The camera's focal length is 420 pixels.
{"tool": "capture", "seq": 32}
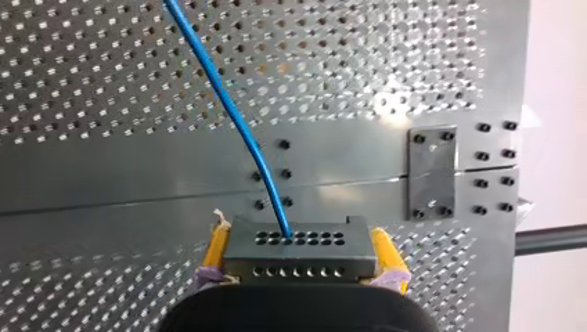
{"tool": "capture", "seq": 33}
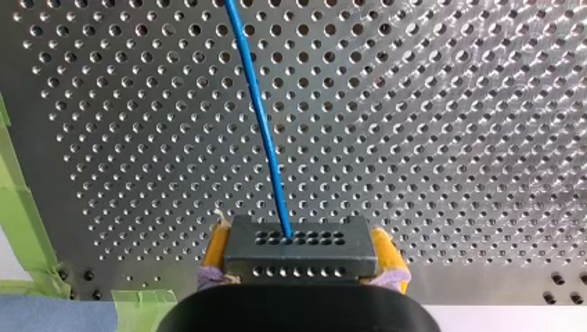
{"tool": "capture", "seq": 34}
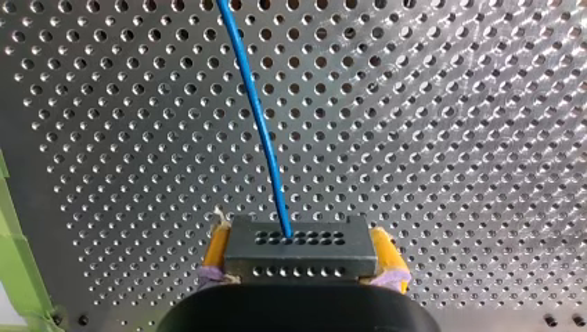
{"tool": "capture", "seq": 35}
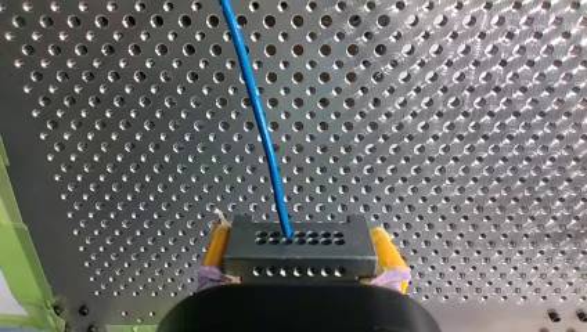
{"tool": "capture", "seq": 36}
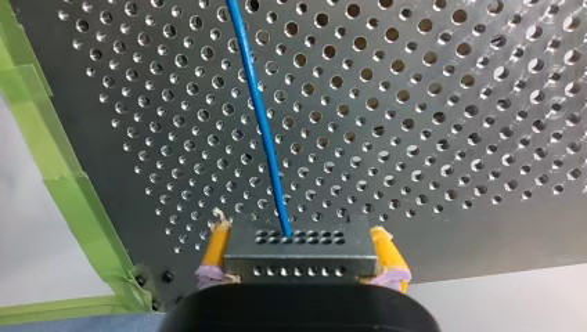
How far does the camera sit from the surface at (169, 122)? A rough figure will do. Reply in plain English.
12 in.
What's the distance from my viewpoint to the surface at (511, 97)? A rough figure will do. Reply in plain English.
10 in from the camera.
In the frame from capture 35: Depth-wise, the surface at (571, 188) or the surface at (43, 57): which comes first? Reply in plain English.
The surface at (43, 57) is closer to the camera.
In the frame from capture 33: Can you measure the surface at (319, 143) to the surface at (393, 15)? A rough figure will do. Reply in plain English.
roughly 4 in
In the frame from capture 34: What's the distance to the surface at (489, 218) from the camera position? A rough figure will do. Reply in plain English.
15 in, roughly.
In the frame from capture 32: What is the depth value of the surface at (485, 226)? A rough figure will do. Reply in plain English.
Looks like 18 in.
